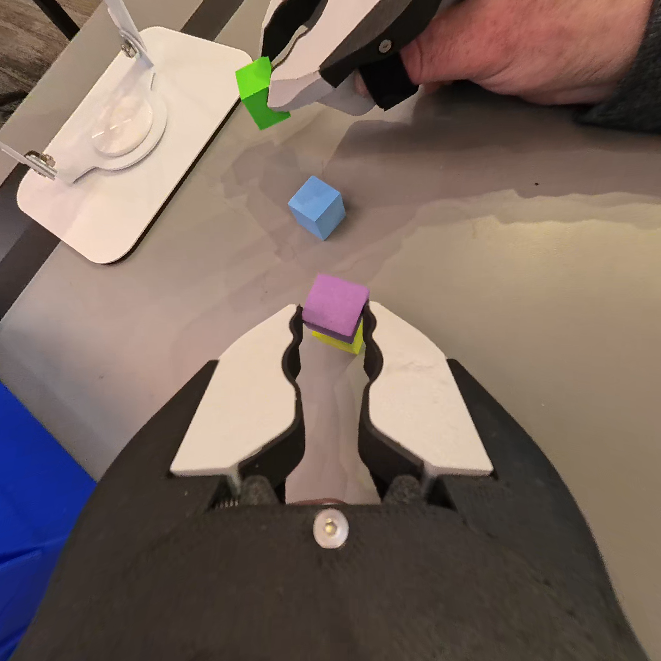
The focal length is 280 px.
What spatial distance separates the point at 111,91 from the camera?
0.283m

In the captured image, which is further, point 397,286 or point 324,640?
point 397,286

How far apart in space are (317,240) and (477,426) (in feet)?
0.546

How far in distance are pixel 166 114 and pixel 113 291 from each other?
16.3cm

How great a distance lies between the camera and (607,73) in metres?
0.146

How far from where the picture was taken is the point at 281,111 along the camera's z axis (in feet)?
0.658

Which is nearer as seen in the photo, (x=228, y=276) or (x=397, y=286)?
(x=397, y=286)

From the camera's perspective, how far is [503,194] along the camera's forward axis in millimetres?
182

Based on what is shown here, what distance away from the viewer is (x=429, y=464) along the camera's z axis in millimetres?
62

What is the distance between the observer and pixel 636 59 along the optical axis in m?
0.136

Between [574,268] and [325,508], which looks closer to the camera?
[325,508]

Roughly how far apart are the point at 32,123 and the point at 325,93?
35.1 cm

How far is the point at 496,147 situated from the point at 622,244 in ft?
0.317

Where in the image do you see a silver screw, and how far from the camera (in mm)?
(330, 528), 52 mm

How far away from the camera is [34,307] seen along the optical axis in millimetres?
247

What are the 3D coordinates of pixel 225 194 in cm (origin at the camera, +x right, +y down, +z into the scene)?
(-8.4, -10.9, 23.0)

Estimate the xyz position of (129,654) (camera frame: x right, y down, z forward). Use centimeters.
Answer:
(-2.6, 4.2, 3.7)

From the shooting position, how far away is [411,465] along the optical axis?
63 mm
